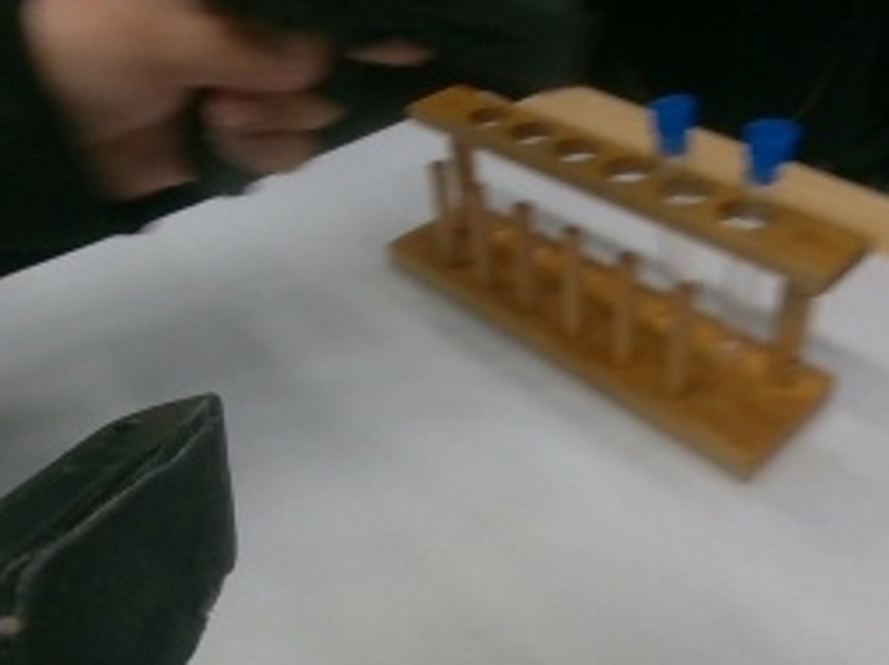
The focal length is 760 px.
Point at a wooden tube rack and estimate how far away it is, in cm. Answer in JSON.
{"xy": [729, 390], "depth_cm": 32.8}
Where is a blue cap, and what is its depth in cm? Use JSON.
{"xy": [775, 134], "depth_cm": 27.3}
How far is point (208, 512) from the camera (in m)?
0.081
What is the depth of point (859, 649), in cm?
25.4
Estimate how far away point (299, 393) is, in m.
0.365
